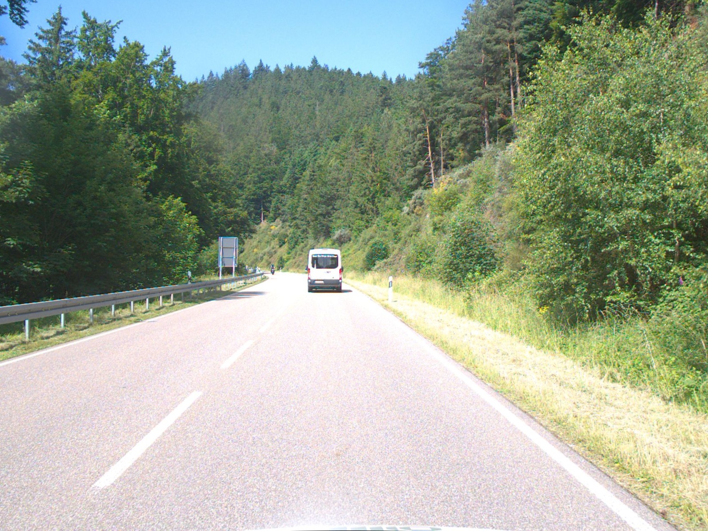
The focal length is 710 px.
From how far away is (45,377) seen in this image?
9.88m

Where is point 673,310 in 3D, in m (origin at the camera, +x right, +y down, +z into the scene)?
(5.19, 0.69, 11.66)

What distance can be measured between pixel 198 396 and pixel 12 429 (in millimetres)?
2163

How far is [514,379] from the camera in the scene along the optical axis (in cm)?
951

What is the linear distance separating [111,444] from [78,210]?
2239 centimetres

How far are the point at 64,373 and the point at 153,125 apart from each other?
62796mm

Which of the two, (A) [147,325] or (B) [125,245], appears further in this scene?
(B) [125,245]

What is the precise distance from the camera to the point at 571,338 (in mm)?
14989

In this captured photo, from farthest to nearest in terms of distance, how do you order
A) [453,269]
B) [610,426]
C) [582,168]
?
[453,269] > [582,168] > [610,426]

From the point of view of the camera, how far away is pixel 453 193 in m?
60.8

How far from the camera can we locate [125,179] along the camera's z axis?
33778 mm

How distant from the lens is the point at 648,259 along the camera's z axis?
12.8 metres

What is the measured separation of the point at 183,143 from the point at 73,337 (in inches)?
2316

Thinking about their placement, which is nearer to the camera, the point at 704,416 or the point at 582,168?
the point at 704,416

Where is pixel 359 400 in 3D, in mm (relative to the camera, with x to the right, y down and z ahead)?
(57, 1476, 8183)

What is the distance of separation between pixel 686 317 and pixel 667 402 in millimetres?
3446

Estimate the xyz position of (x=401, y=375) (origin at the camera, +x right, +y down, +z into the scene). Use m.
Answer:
(0.68, 1.49, 10.21)

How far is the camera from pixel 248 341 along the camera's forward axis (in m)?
14.4

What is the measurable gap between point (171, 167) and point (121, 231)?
4627 centimetres

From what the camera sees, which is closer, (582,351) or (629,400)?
(629,400)

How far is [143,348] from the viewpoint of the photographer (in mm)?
13199

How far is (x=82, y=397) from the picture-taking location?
326 inches

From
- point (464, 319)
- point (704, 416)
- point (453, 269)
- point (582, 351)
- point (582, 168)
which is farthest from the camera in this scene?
point (453, 269)
